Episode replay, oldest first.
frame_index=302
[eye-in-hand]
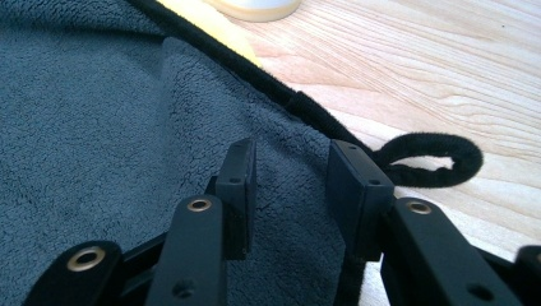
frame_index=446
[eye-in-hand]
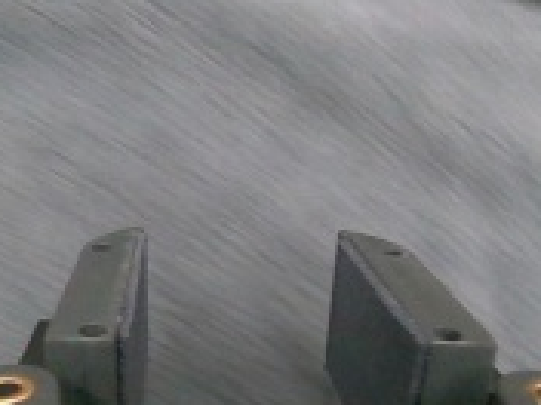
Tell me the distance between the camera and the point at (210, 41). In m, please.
0.155 m
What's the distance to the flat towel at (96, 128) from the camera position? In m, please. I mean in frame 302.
0.132 m
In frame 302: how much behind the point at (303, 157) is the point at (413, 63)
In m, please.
0.057 m
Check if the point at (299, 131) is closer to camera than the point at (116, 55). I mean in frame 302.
Yes
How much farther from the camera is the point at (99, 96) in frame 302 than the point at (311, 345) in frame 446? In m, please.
0.032 m
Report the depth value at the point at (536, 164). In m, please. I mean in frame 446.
0.146 m
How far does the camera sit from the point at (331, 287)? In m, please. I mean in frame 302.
0.090 m
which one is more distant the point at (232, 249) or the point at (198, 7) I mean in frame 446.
The point at (198, 7)
